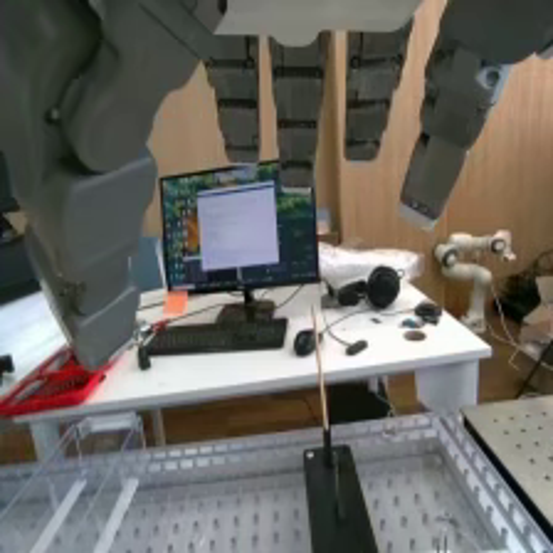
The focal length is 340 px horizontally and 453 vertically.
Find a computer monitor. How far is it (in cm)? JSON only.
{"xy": [228, 228], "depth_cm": 116.1}
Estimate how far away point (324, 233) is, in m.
2.742
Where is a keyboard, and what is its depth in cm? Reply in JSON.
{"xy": [255, 334], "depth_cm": 102.1}
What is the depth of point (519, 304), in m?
2.742
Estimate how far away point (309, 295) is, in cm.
131.6
